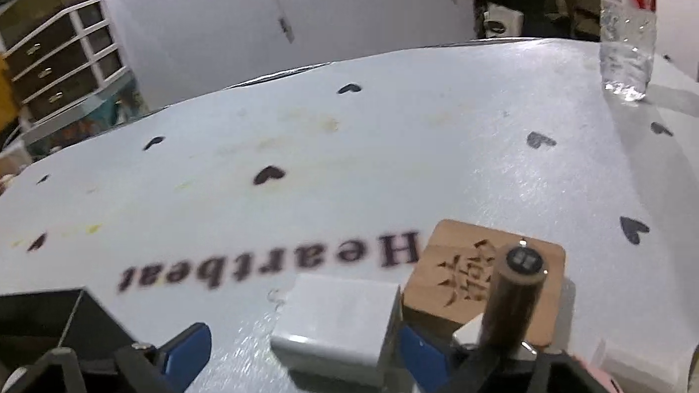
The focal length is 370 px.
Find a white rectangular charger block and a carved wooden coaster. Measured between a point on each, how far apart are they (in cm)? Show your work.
White rectangular charger block: at (336, 331), depth ~ 15.4 cm
Carved wooden coaster: at (450, 259), depth ~ 17.3 cm
Gap in the image plane ~ 6.5 cm
Depth gap = 17.3 - 15.4 = 1.9 cm
Straight-line distance = sqrt(gap in the image plane**2 + depth gap**2) = sqrt(6.5**2 + 1.9**2) = 6.8 cm
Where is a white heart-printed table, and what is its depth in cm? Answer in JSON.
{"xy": [450, 150], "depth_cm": 27.1}
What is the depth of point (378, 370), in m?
0.142
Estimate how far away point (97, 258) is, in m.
0.288
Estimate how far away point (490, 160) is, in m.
0.251
